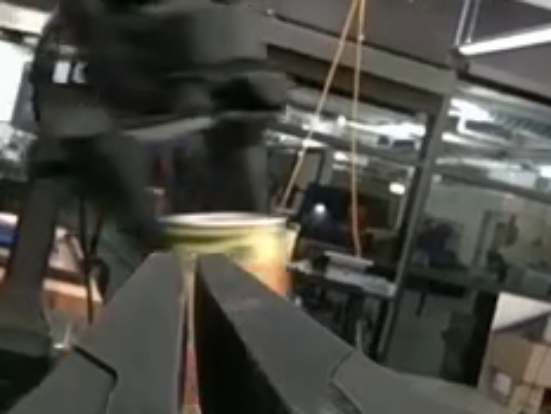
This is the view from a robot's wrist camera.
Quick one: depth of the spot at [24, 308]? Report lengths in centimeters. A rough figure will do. 68 cm.
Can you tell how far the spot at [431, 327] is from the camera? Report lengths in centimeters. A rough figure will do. 180 cm.
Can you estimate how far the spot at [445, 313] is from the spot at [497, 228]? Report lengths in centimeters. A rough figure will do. 21 cm.
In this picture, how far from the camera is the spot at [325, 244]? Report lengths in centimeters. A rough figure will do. 174 cm.
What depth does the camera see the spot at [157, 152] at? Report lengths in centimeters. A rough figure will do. 40 cm.
